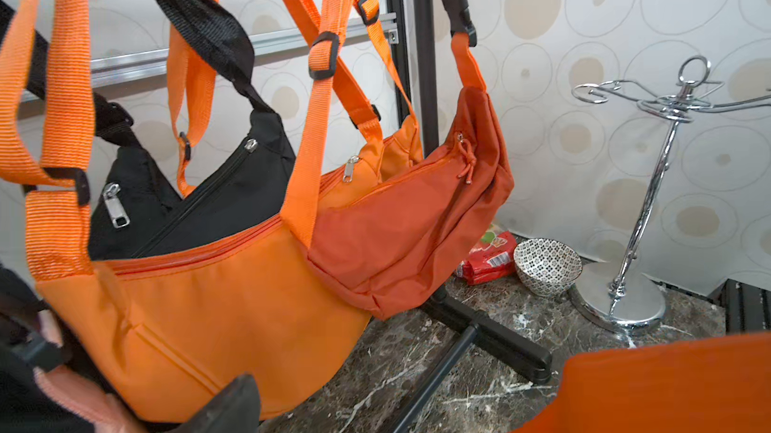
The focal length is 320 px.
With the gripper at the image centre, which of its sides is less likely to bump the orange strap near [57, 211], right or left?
Right.

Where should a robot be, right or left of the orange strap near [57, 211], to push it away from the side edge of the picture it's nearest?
Left.

